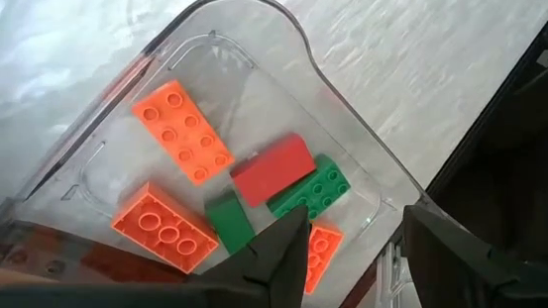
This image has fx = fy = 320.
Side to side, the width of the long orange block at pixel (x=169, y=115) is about 3.0 centimetres.
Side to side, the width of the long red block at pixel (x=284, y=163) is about 3.2 centimetres.
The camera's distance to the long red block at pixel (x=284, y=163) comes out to 24.3 centimetres.
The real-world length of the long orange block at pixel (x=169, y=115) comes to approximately 6.2 centimetres.
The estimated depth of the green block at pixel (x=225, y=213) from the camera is 23.8 centimetres.
